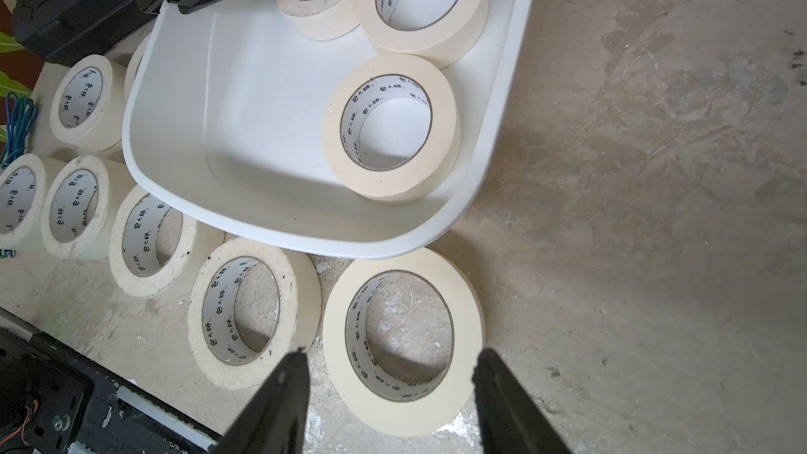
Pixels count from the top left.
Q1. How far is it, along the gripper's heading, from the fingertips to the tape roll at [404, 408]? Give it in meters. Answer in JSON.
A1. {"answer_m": 0.073}

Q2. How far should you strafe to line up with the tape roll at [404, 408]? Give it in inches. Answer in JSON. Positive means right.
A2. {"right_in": 0.4}

